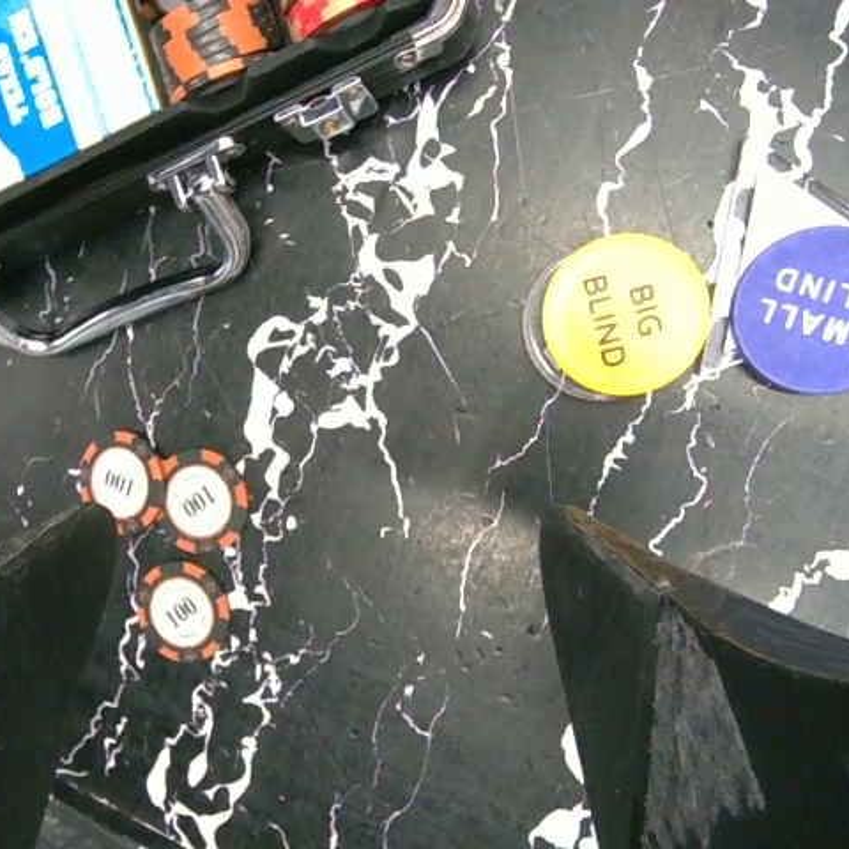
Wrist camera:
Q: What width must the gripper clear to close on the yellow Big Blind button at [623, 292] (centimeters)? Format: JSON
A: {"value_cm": 4.9}
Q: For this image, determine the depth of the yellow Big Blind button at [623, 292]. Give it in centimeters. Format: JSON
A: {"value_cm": 23.1}
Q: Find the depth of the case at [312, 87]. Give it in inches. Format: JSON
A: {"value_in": 8.9}
